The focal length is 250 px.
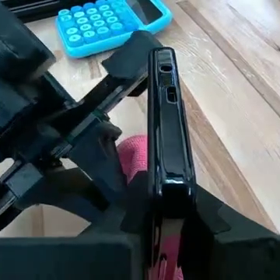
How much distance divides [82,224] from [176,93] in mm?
153

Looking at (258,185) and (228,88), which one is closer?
(258,185)

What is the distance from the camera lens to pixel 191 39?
0.325 meters

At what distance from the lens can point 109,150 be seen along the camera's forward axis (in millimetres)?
153

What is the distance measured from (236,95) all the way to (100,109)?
0.550 ft

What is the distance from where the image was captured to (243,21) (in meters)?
0.337

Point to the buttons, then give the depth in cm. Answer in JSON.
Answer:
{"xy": [172, 95], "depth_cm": 8.2}

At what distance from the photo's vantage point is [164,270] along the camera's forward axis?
3.00 inches

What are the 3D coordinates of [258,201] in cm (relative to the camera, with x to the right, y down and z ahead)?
(9.4, 4.8, 19.9)

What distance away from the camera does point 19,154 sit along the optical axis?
0.484 ft

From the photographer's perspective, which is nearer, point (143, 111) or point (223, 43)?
point (143, 111)

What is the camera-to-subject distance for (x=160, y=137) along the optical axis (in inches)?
2.79

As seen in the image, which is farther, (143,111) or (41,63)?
(143,111)

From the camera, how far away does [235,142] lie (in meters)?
0.231

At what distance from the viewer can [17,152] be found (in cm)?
14.7

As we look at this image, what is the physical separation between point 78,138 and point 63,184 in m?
0.029

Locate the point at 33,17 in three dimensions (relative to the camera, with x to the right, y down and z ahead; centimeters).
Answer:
(-16.6, -19.0, 38.8)

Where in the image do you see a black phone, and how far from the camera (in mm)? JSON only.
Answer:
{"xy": [166, 132], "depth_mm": 72}

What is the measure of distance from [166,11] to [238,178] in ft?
0.801
